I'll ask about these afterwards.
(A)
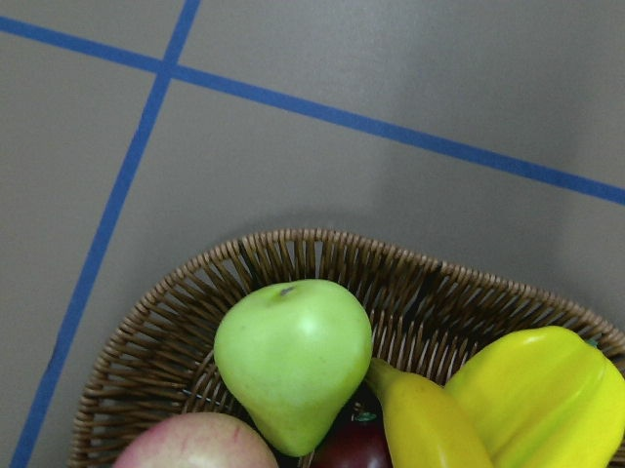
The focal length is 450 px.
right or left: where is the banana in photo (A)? right
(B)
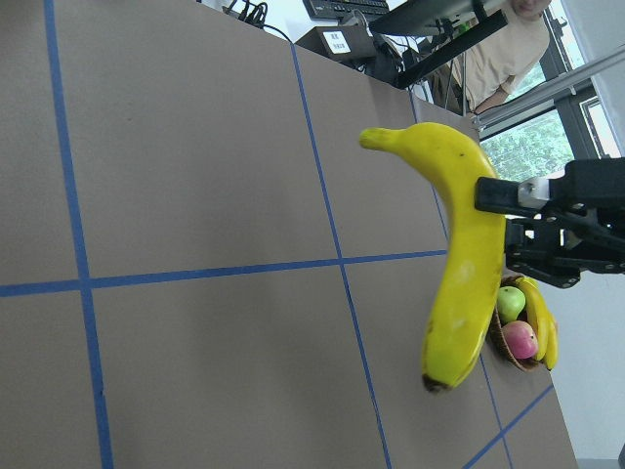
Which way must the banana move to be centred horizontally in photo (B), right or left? left
